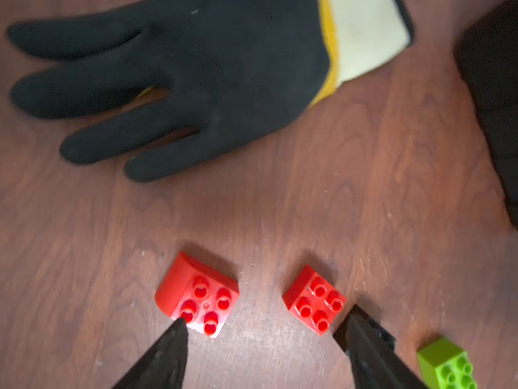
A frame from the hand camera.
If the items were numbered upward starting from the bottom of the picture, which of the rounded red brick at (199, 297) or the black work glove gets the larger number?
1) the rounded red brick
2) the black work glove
2
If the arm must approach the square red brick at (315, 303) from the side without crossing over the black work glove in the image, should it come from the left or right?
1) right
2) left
1
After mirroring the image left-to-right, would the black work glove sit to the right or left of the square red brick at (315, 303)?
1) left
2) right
2
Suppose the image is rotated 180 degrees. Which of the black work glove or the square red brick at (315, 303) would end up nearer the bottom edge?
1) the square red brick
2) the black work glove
2
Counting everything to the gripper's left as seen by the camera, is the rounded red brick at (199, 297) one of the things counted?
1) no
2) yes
2
